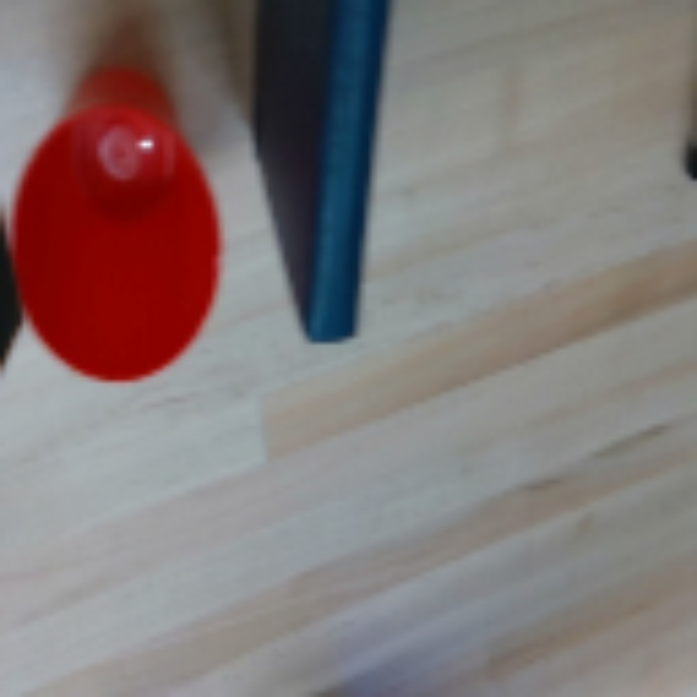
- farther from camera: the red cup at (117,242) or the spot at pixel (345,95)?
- the red cup at (117,242)
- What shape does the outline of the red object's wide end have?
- Oval
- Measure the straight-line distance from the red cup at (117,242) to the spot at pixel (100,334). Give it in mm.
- 55 mm
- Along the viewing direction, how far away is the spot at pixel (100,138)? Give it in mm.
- 345 mm
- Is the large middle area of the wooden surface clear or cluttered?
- Clear
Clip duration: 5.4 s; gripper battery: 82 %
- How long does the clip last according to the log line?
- The clip lasts 5.4 s.
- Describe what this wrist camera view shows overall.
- The camera looks down on a pale, wood-grained surface made of joined strips. A glossy red cup-like object is at the upper left, next to a blue, slab-like object reaching in from the top edge. Small parts of dark objects show at the left and right edges, and most of the lower area is clear apart from a blurry bluish patch at the bottom.
